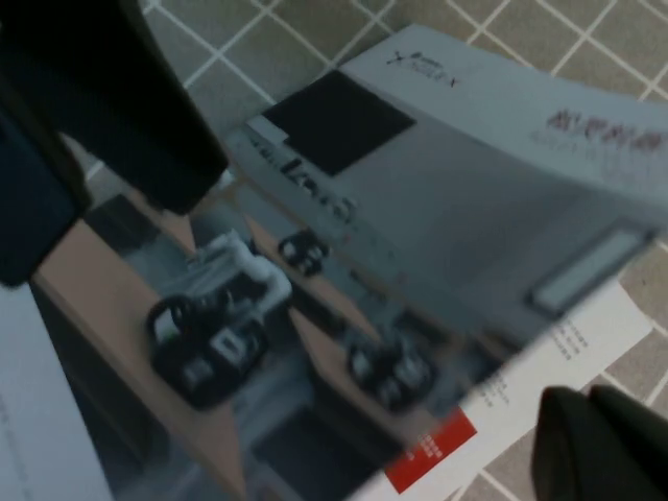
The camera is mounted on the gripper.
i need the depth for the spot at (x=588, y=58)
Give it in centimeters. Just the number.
36.5
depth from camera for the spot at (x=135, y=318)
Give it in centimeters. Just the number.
29.3
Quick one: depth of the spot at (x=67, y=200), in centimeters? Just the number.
9.4
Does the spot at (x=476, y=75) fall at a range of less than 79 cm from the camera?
yes
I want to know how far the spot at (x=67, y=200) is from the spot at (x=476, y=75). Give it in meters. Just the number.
0.294
